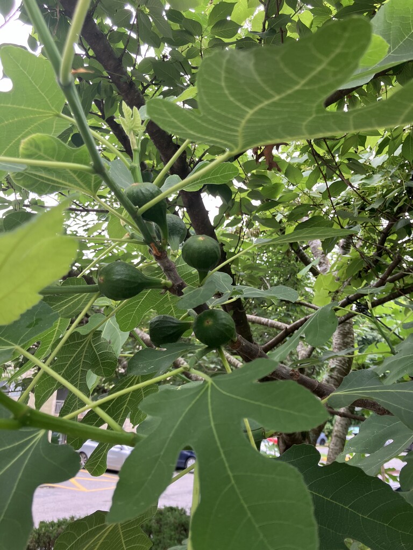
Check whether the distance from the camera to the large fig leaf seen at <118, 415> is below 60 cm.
Yes
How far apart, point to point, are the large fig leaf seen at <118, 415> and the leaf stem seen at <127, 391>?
16.6 cm
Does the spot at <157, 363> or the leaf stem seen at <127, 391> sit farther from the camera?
The spot at <157, 363>
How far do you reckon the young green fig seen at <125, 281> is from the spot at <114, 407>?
15.4 cm
